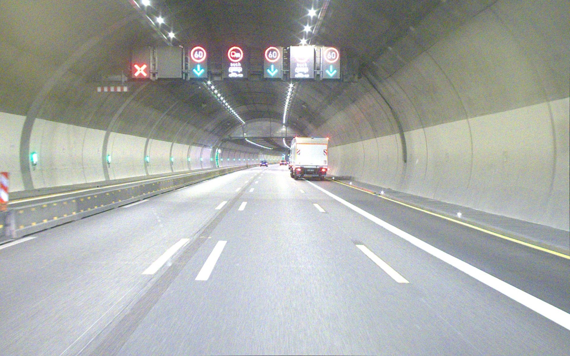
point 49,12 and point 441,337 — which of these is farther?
point 49,12

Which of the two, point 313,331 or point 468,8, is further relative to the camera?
point 468,8

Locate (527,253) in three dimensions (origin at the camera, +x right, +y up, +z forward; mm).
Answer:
(4340, -1404, 18075)

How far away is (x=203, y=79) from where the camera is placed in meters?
47.2

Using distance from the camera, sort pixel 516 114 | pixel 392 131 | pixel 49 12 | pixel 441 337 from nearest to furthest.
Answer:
pixel 441 337 → pixel 516 114 → pixel 49 12 → pixel 392 131

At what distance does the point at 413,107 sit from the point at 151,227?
2696 centimetres

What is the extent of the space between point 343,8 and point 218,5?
24.6 ft

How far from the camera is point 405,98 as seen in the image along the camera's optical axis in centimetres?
4762

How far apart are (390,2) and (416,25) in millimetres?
1236

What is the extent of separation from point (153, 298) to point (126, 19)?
30.4 meters

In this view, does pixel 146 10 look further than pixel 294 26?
No

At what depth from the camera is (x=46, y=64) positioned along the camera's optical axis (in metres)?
37.4

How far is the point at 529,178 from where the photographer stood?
90.7 feet

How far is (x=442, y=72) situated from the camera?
117 ft

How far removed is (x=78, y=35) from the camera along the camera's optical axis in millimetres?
37676

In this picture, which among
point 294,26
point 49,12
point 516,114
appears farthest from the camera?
point 294,26

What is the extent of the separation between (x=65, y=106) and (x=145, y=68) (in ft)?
13.8

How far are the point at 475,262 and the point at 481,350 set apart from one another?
7.98m

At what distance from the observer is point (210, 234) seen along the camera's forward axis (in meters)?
20.6

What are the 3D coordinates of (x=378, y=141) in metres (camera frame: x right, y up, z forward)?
(6.46, 2.18, 68.80)

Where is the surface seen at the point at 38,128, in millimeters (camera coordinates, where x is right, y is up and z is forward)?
(-10015, 1857, 41624)

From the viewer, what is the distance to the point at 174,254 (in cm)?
1602

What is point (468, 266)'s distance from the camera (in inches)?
614
